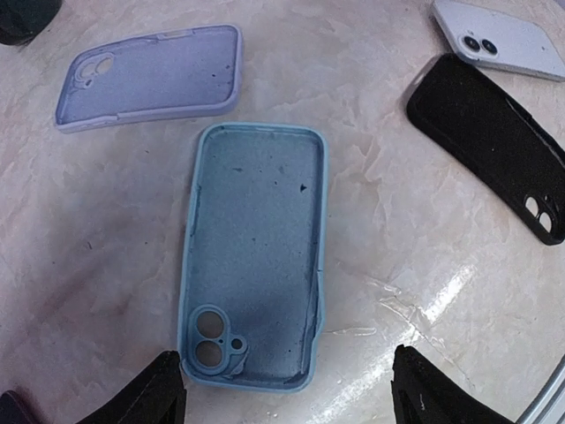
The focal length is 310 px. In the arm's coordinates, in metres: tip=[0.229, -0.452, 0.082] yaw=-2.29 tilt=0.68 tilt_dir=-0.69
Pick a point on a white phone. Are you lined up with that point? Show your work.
White phone: pixel (489, 39)
Going straight down, the gripper lands at: (290, 333)
Offset right in the picture ≈ 0.164 m
Offset up in the picture ≈ 0.200 m
Picture right, in the arm's axes = (cos(yaw), sin(yaw)) = (cos(-2.29), sin(-2.29)) = (-0.659, -0.752)
Picture up, in the arm's axes = (-sin(yaw), cos(yaw)) = (0.752, -0.659)
Move = offset right × picture right + offset up × picture up = 0.164 × (-0.659, -0.752) + 0.200 × (0.752, -0.659) = (0.042, -0.255) m
Target = tip + move = (0.229, -0.452) + (0.042, -0.255) = (0.271, -0.707) m
Distance to move = √(0.042² + (-0.255)²) = 0.258 m
Lined up (within 0.02 m)? 0.258 ≥ 0.02, so no
